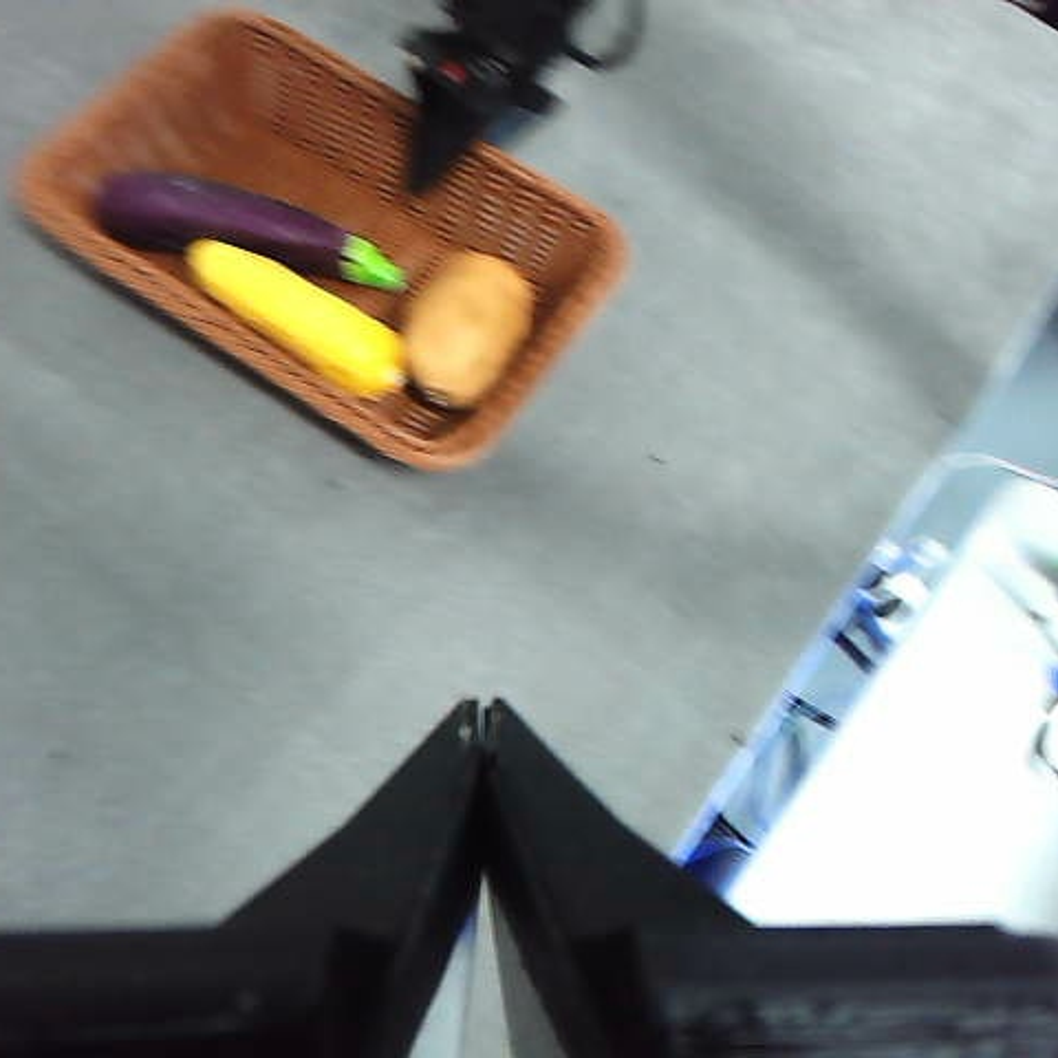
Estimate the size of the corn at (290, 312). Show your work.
Actual span ≈ 14.3 cm
Edge pixels: (188, 249), (402, 380)
Apparent span = √((402 - 188)² + (380 - 249)²) = 251 px
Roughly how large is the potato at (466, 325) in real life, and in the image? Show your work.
Actual span ≈ 8.6 cm
Edge pixels: (417, 384), (514, 270)
Apparent span = √((514 - 417)² + (384 - 270)²) = 150 px
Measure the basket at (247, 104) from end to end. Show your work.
Actual span ≈ 29.9 cm
Edge pixels: (109, 86), (548, 369)
Apparent span = √((548 - 109)² + (369 - 86)²) = 522 px
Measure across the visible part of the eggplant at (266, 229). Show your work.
Actual span ≈ 15.8 cm
Edge pixels: (97, 200), (377, 248)
Apparent span = √((377 - 97)² + (248 - 200)²) = 284 px
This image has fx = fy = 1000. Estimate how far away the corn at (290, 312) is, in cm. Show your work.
Depth = focal length · actual span / apparent span = 1000 · 14.3 / 251 = 57.0 cm
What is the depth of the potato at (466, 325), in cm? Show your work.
Depth = focal length · actual span / apparent span = 1000 · 8.6 / 150 = 57.3 cm
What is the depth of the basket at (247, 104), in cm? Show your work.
Depth = focal length · actual span / apparent span = 1000 · 29.9 / 522 = 57.3 cm
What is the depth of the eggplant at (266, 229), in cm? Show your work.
Depth = focal length · actual span / apparent span = 1000 · 15.8 / 284 = 55.6 cm
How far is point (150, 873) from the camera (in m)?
0.46
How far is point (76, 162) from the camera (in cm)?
55.6
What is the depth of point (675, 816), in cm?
48.5
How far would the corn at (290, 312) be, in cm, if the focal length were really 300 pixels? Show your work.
Depth = focal length · actual span / apparent span = 300 · 14.3 / 251 = 17.1 cm
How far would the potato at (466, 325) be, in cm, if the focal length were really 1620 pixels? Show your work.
Depth = focal length · actual span / apparent span = 1620 · 8.6 / 150 = 92.9 cm
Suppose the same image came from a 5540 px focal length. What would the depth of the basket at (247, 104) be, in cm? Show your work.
Depth = focal length · actual span / apparent span = 5540 · 29.9 / 522 = 317.3 cm
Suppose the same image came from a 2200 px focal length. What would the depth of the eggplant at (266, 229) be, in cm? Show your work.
Depth = focal length · actual span / apparent span = 2200 · 15.8 / 284 = 122.4 cm
